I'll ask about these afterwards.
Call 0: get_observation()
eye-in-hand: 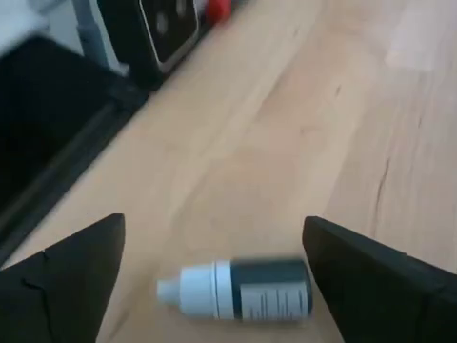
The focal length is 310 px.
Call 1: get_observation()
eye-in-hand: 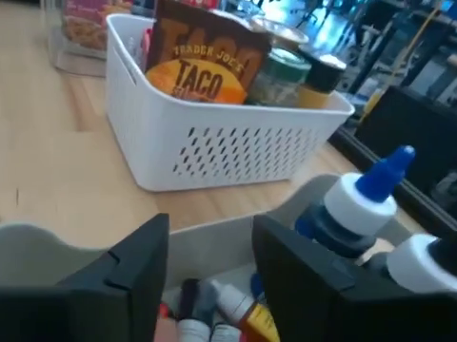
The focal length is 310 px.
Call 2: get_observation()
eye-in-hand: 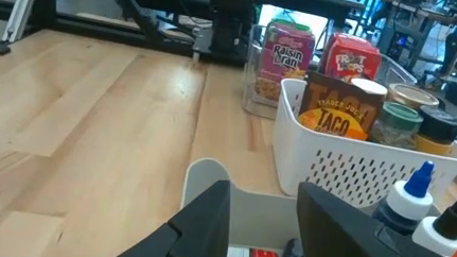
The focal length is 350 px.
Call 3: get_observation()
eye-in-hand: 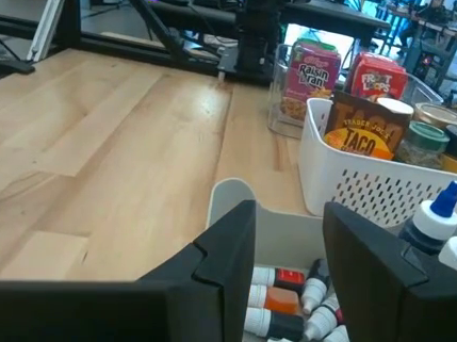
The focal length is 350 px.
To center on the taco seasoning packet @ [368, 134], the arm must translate right.
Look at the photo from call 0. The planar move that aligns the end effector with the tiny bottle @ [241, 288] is one centimetre right and one centimetre down.
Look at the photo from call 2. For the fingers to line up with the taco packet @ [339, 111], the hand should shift nine centimetres right.
